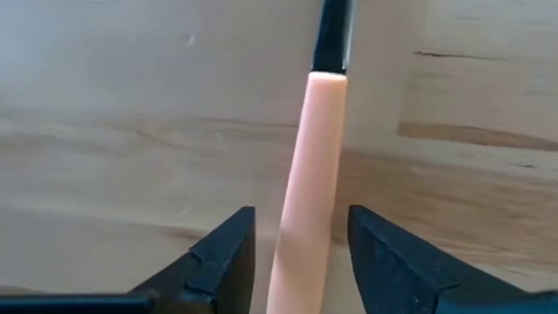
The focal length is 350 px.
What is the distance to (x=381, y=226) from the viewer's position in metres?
0.09

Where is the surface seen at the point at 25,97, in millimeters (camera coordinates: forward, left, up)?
(114, 84, 20)

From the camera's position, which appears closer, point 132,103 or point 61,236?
point 132,103

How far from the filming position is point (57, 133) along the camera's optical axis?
119 millimetres

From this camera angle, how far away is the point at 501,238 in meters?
0.12

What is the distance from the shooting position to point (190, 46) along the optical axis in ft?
0.33

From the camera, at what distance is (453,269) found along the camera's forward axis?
2.65 inches

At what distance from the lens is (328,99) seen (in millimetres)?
101

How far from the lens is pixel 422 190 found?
0.12 meters

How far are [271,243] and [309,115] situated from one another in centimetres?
5.3

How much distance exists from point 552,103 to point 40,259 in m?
0.19

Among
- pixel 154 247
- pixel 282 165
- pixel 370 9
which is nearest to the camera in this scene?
pixel 370 9

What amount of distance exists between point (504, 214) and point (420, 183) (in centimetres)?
3.0

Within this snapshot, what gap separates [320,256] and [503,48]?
3.24 inches

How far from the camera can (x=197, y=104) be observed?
0.359 feet

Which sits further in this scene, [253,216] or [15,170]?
[15,170]

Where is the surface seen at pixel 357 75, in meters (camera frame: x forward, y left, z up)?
(0.101, -0.022, 0.023)

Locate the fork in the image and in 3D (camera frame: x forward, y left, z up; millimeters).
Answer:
(311,159), at (107, -10, -1)
